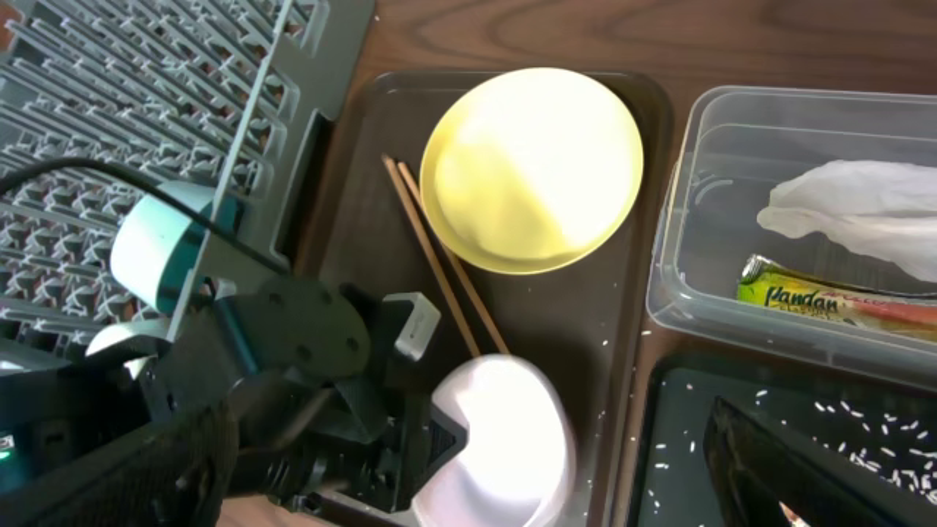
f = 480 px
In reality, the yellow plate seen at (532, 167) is 18.5 centimetres wide.
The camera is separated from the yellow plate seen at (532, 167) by 41.1 centimetres.
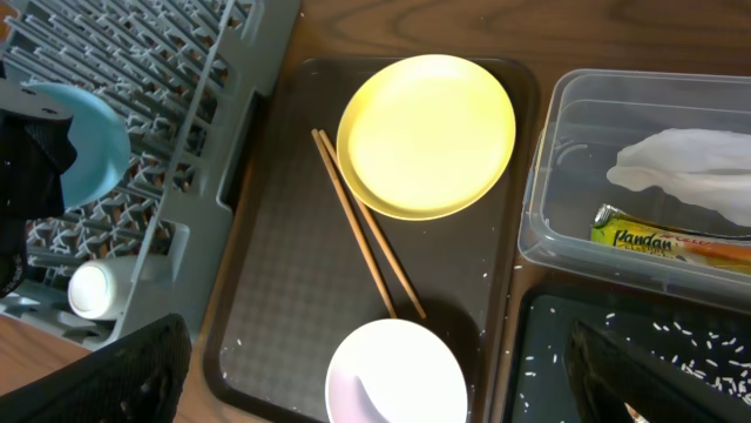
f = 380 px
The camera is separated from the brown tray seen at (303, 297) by 40.7 centimetres.
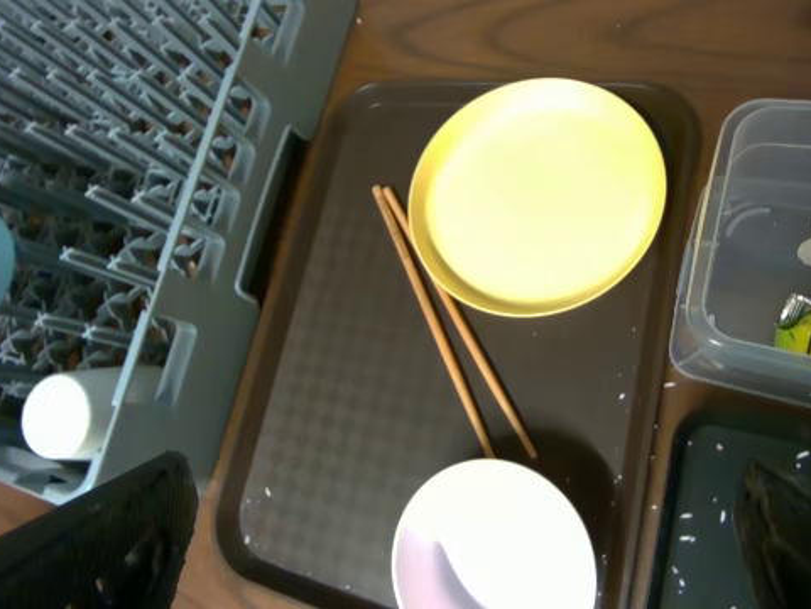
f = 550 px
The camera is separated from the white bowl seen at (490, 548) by 34.6 centimetres.
